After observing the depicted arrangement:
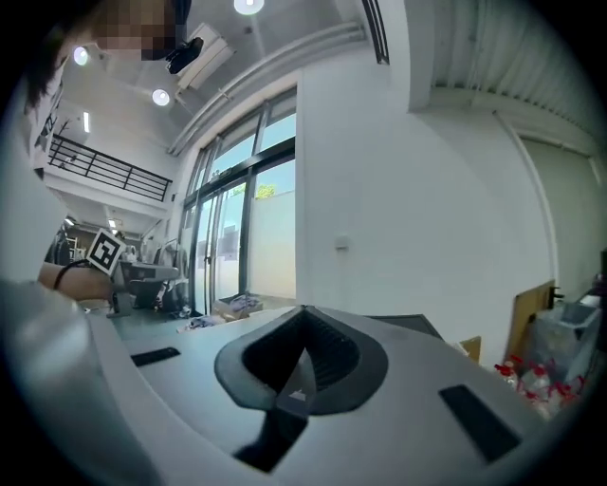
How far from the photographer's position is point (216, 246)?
2.270 meters

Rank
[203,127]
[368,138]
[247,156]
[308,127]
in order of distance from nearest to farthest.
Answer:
[368,138], [308,127], [247,156], [203,127]

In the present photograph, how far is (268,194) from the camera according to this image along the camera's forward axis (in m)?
1.895

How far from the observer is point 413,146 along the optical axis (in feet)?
2.816

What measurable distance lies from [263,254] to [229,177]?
166.8 cm

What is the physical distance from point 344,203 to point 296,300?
84.5 cm

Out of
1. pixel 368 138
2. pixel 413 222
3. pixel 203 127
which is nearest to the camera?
pixel 413 222

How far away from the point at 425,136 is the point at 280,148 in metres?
1.764

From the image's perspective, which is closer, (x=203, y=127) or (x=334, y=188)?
(x=334, y=188)

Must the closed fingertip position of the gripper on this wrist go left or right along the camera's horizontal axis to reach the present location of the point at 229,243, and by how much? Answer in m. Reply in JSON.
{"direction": "left", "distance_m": 1.228}

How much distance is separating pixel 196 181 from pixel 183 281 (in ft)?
9.494

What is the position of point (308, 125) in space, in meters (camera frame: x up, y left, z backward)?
(1.262, -0.011, -1.317)

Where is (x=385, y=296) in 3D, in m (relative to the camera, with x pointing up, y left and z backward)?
(-0.365, -0.509, -0.834)

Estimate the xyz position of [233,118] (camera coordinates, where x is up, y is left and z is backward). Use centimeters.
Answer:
(322.5, 194.1, -281.3)

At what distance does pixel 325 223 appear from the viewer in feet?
3.546

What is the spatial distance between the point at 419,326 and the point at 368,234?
66.7 centimetres

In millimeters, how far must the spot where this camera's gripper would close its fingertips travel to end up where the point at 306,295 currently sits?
1024

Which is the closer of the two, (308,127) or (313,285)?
(313,285)

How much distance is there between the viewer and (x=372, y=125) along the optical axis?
3.336ft

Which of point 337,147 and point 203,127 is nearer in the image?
point 337,147

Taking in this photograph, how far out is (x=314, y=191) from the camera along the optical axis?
1.163 m

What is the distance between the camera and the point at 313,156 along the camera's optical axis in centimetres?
122.2

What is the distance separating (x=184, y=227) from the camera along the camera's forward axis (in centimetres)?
327.6

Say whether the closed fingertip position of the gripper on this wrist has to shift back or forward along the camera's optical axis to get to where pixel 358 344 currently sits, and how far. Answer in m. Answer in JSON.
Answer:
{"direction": "back", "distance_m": 0.054}

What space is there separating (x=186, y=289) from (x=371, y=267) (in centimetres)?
356.8

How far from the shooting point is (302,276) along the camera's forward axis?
3.611 ft

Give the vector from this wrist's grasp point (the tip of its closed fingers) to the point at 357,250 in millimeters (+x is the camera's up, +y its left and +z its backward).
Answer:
(-11, -350, -853)
